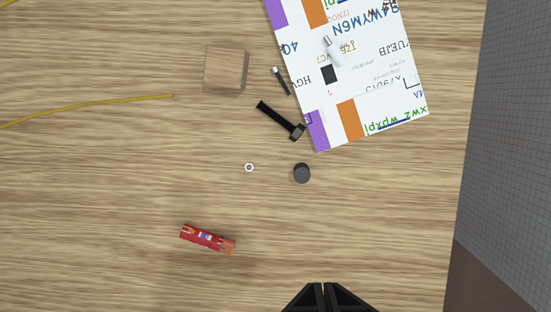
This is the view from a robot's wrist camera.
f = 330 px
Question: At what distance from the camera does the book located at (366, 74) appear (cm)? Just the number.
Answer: 35.2

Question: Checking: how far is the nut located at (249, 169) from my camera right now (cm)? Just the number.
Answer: 38.5

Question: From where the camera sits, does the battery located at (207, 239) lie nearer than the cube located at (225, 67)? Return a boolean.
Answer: False

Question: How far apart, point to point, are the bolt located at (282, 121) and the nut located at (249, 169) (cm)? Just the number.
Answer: 6.9

